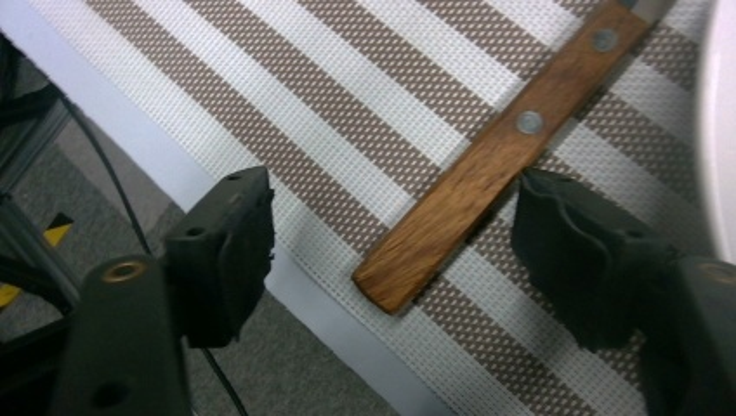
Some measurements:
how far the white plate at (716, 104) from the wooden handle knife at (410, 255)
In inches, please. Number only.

2.7

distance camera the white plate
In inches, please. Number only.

2.5

